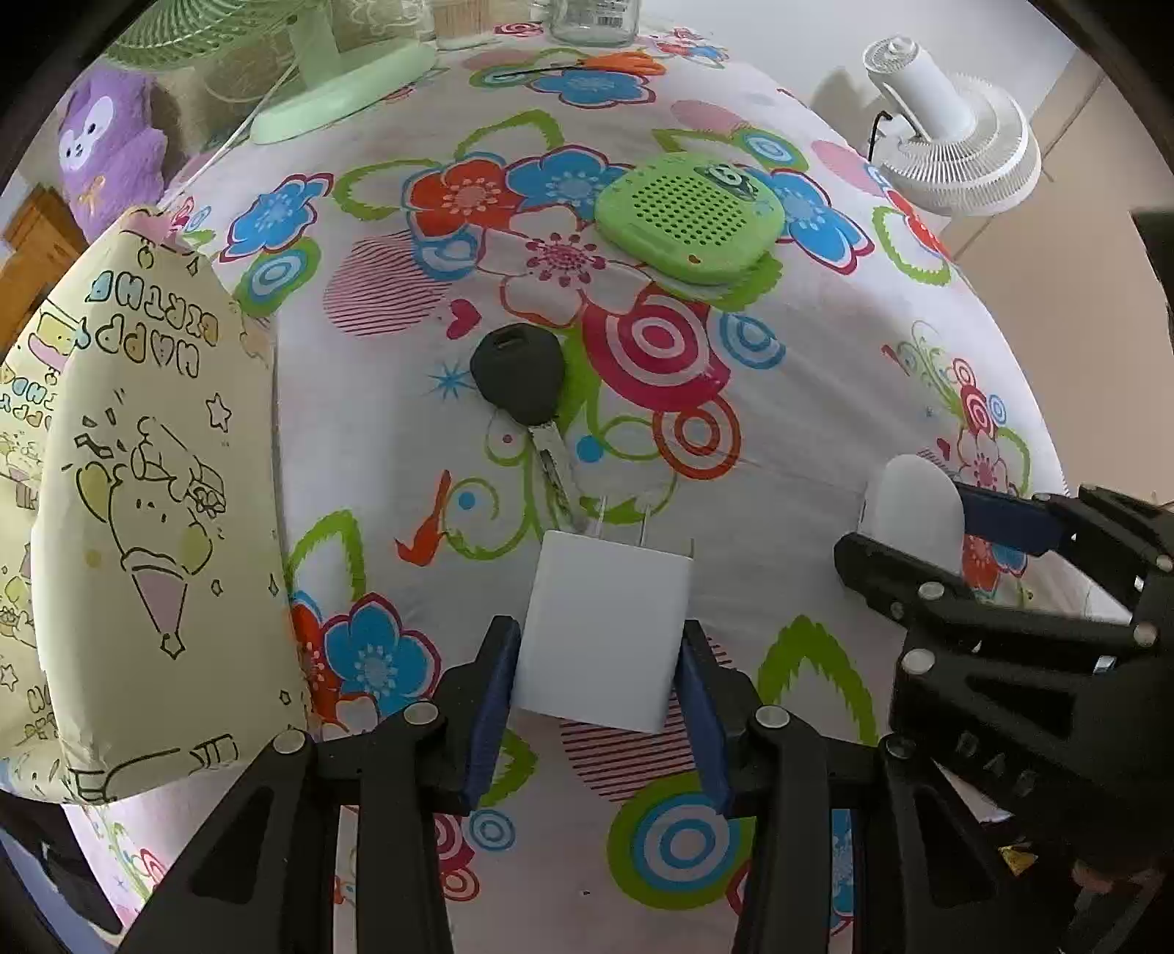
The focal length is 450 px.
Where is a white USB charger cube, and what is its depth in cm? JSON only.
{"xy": [605, 617], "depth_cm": 10.5}
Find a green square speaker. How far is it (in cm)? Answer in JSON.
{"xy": [687, 213], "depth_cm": 16.0}
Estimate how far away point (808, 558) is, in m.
0.14
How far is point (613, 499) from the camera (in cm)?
13.9
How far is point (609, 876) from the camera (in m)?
0.11
